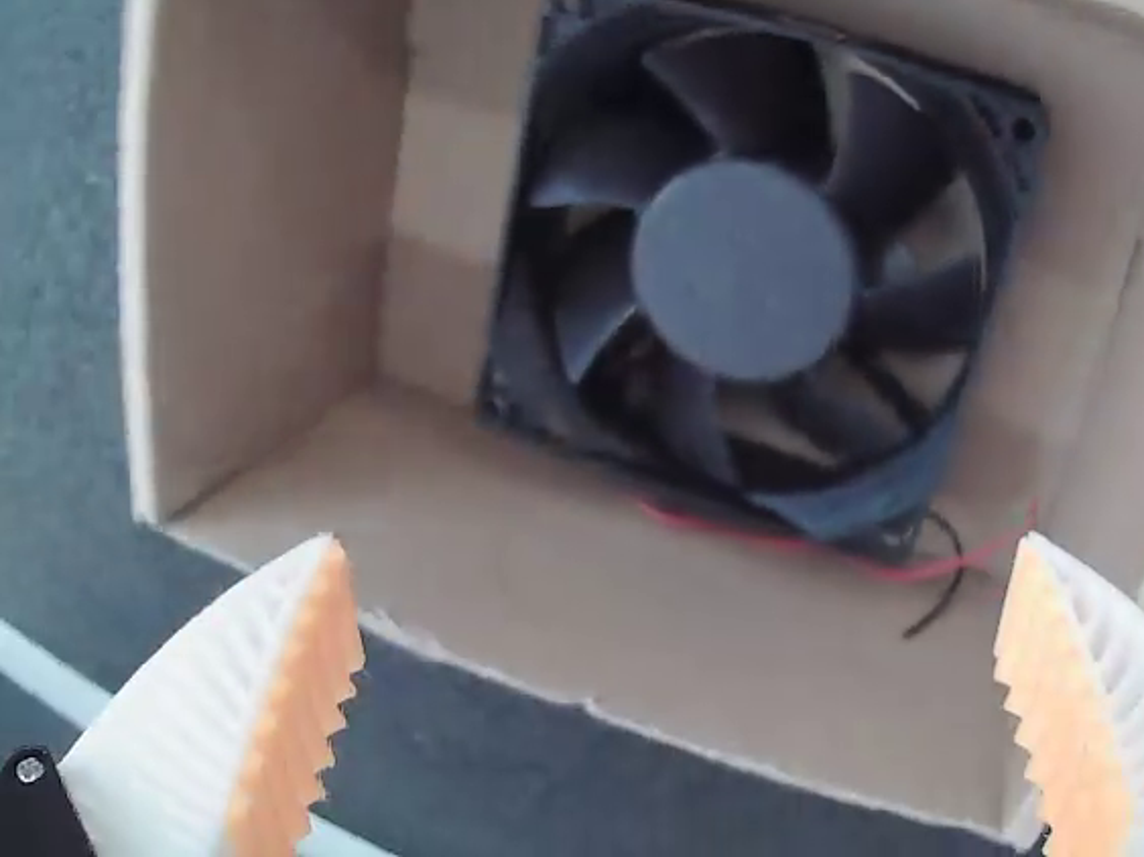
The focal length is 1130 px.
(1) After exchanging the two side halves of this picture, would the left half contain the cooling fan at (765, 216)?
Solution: yes
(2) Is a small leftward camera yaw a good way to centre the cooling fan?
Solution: no
